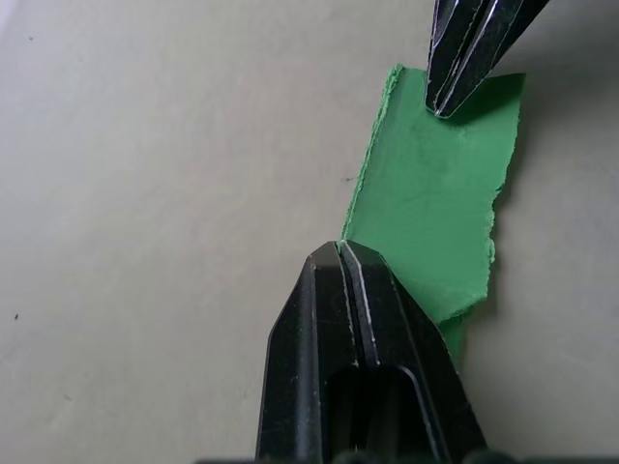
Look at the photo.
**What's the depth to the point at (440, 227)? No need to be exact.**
11 cm

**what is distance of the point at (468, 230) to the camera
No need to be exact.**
11 cm

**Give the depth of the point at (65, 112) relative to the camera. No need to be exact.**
13 cm

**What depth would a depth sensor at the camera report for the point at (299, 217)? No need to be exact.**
11 cm

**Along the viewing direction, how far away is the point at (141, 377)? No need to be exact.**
9 cm

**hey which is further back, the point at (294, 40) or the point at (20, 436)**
the point at (294, 40)

